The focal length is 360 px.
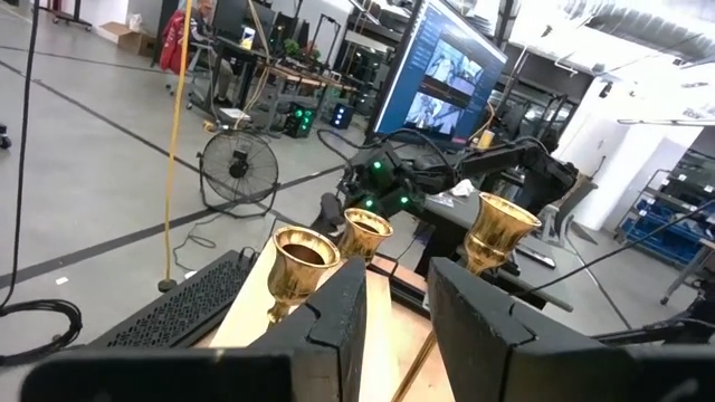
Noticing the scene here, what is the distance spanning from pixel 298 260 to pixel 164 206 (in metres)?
2.46

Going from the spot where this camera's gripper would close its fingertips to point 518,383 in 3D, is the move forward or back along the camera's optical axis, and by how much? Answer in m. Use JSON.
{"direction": "back", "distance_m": 0.055}

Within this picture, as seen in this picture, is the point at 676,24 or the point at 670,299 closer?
the point at 676,24

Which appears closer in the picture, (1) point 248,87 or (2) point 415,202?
(2) point 415,202

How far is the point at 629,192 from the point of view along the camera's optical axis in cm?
505.8

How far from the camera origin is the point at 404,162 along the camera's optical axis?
0.64 m

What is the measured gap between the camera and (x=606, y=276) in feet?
14.58

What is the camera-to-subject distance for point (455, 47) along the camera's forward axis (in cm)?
111.5

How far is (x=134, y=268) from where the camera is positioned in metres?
1.71

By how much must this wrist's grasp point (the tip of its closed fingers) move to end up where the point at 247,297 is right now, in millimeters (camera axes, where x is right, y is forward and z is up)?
(-139, 302, -87)

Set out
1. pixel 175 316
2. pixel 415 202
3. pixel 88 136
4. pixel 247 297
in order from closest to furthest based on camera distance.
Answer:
1. pixel 247 297
2. pixel 415 202
3. pixel 175 316
4. pixel 88 136

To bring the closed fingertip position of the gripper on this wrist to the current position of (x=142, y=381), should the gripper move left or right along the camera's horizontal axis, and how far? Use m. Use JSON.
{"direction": "left", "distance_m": 0.032}

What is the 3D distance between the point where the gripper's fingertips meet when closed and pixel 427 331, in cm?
69.1

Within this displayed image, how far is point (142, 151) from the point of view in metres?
2.84

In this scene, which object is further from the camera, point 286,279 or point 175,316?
point 175,316

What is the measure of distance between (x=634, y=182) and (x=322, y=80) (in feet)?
14.89

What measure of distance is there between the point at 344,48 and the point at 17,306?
490.0 cm

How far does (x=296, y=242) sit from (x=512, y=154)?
1.872 ft

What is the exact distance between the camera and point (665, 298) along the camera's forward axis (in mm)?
4435

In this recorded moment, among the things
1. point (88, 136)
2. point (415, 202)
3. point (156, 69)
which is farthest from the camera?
point (156, 69)

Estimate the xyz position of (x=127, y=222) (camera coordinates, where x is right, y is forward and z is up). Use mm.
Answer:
(-1297, 2004, -100)

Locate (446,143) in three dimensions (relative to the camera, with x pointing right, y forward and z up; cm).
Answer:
(33.4, 140.6, 23.9)

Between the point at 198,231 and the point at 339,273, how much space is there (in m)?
2.32

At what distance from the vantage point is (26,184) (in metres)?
1.96

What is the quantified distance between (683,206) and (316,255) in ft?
21.02

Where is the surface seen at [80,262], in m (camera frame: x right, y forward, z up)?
(-1.262, 1.618, -0.263)

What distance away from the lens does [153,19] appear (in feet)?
18.24
